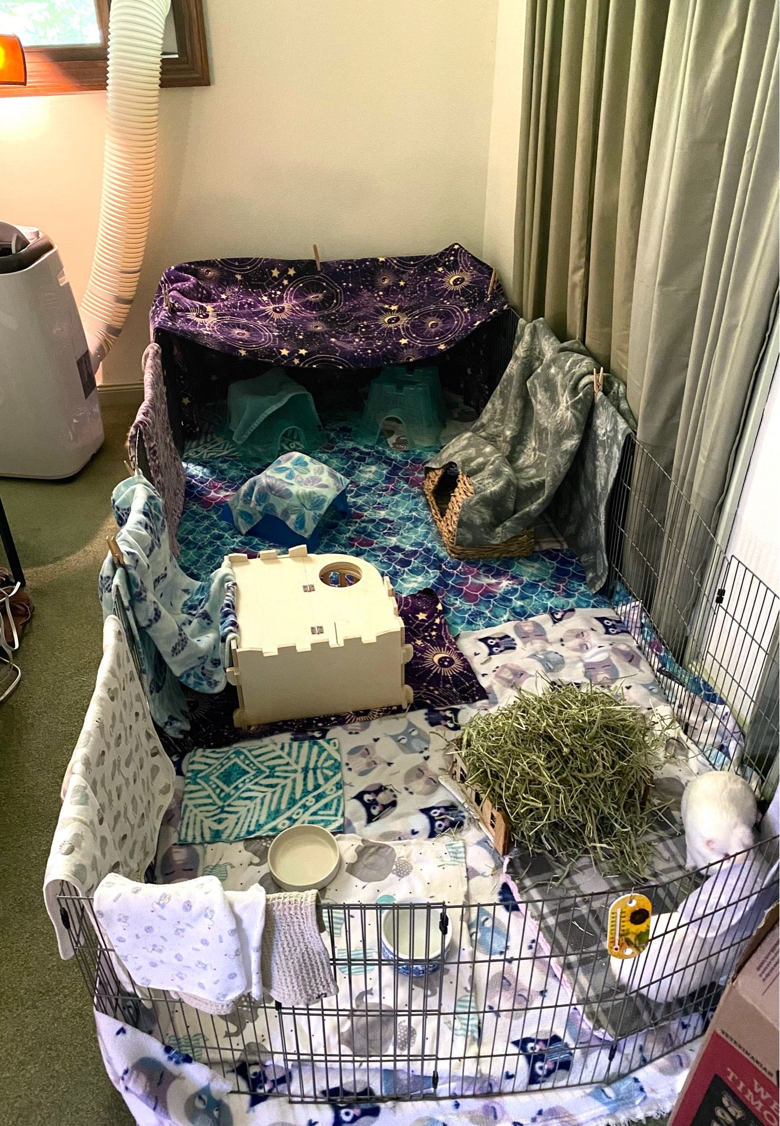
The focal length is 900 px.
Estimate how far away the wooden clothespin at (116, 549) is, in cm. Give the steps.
Opposite edges: (108, 536), (122, 566)
Actual size ≈ 7.0 cm
Size in the image = √((122 - 108)² + (566 - 536)²) = 33 px
Distance = focal length × actual size / size in the image = 900 × 7.0 / 33 = 190.9 cm
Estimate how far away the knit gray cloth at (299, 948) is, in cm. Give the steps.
Opposite edges: (279, 892), (302, 1006)
Actual size ≈ 17.1 cm
Size in the image = √((302 - 279)² + (1006 - 892)²) = 116 px
Distance = focal length × actual size / size in the image = 900 × 17.1 / 116 = 132.7 cm
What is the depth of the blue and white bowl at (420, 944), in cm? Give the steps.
Opposite edges: (416, 903), (416, 976)
Actual size ≈ 13.6 cm
Size in the image = 976 - 903 = 73 px
Distance = focal length × actual size / size in the image = 900 × 13.6 / 73 = 167.7 cm
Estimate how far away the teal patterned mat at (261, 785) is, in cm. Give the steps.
Opposite edges: (181, 801), (343, 784)
Actual size ≈ 36.4 cm
Size in the image = √((343 - 181)² + (801 - 784)²) = 163 px
Distance = focal length × actual size / size in the image = 900 × 36.4 / 163 = 201.0 cm
